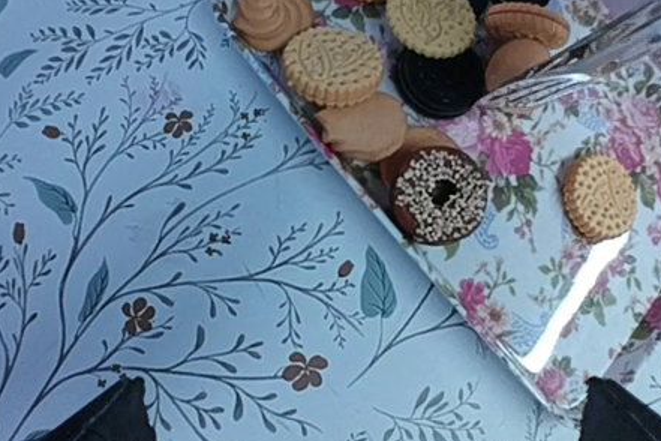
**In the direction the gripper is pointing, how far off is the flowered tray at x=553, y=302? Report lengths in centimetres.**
12.4

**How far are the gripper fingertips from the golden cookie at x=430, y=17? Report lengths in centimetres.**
20.3

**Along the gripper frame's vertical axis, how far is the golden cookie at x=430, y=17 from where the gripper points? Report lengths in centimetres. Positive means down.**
-4.3

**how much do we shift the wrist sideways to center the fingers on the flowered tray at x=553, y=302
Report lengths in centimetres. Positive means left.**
-9.6

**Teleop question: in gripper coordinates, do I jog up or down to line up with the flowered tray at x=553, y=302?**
down

